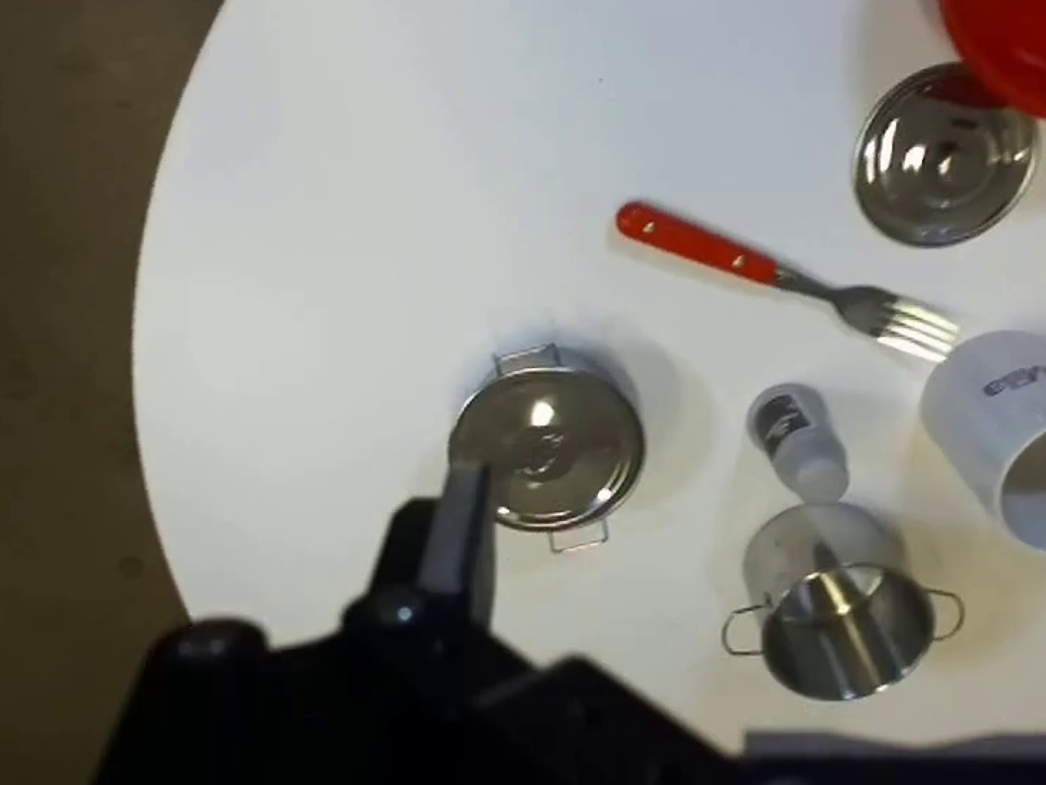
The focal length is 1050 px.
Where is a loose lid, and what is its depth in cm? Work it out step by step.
Location: (943, 157)
Edges: (872, 111), (1006, 214)
Apparent size = sqrt((1006 - 872)**2 + (214 - 111)**2) = 169 px
Real size ~ 9.0 cm
Distance from the camera = focal length * real size / apparent size = 1050 * 9.0 / 169 = 55.9 cm
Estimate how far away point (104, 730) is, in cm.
167.2
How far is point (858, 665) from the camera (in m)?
0.581
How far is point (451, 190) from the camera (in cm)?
52.6
